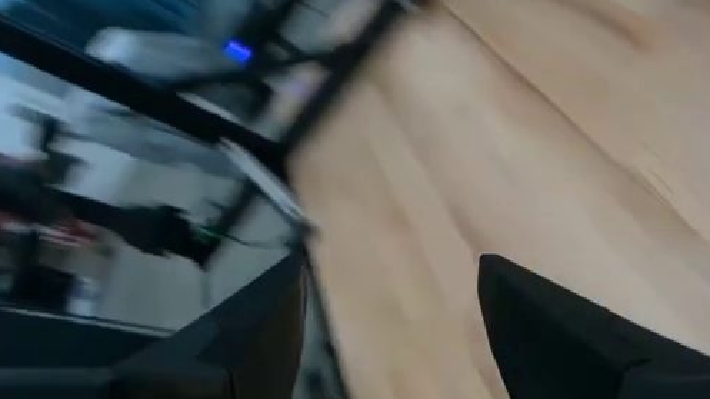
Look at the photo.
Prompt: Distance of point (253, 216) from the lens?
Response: 80.4 centimeters

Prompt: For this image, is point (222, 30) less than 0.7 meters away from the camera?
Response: no

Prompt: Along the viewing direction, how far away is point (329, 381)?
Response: 49.7 centimeters

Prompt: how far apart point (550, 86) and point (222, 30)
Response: 83.4 centimeters

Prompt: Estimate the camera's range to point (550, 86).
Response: 41.6 centimeters

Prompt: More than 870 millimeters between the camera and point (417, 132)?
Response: no

